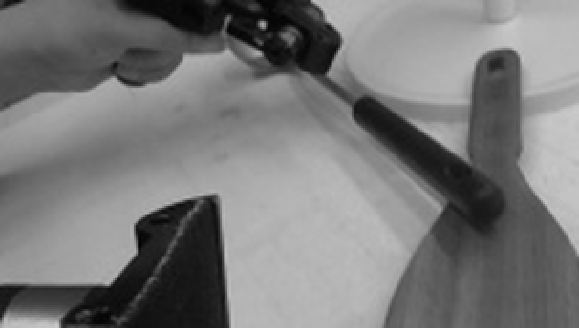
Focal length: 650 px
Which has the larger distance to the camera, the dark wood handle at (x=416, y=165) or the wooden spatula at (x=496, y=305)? the dark wood handle
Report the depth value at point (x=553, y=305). 8.4 inches
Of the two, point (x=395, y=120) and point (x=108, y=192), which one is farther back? point (x=108, y=192)
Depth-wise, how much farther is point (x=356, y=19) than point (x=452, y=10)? 2.8 inches
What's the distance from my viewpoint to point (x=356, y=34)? 18.1 inches
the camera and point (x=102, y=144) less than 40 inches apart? yes
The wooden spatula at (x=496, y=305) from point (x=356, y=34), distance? 10.9 inches
